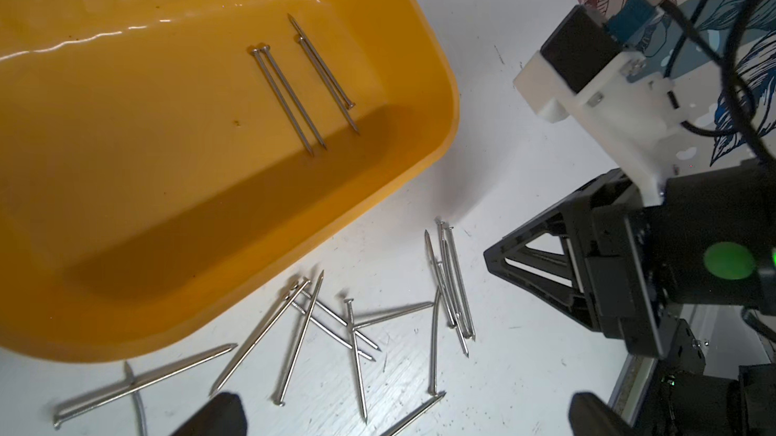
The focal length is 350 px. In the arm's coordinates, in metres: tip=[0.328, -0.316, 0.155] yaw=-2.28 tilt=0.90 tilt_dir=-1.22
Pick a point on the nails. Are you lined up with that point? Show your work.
Nails: at (301, 335)
Going straight down, the gripper lands at: (288, 361)
Gap right in the image: about 0.006 m
Gap up in the image: about 0.013 m
Image right, in the arm's axes = (cos(yaw), sin(yaw)) = (cos(-2.28), sin(-2.28)) = (-0.651, -0.759)
Image up, in the arm's axes = (-sin(yaw), cos(yaw)) = (0.759, -0.651)
Move = gap right * image right + gap up * image up = 0.006 * (-0.651, -0.759) + 0.013 * (0.759, -0.651) = (0.006, -0.013) m
Target = tip + move = (0.328, -0.316) + (0.006, -0.013) = (0.334, -0.329) m
Distance to move = sqrt(0.006^2 + (-0.013)^2) = 0.014 m
Lined up (within 0.02 m)? 0.014 < 0.02, so yes
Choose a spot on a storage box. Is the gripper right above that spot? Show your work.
Storage box: at (76, 183)
Going straight down, the gripper lands at: (288, 361)
Gap right in the image: about -0.109 m
Gap up in the image: about 0.083 m
Image right, in the arm's axes = (cos(yaw), sin(yaw)) = (cos(-2.28), sin(-2.28)) = (-0.651, -0.759)
Image up, in the arm's axes = (-sin(yaw), cos(yaw)) = (0.759, -0.651)
Move = gap right * image right + gap up * image up = -0.109 * (-0.651, -0.759) + 0.083 * (0.759, -0.651) = (0.134, 0.029) m
Target = tip + move = (0.328, -0.316) + (0.134, 0.029) = (0.462, -0.287) m
Distance to move = sqrt(0.134^2 + 0.029^2) = 0.137 m
Lined up (within 0.02 m)? 0.137 >= 0.02, so no
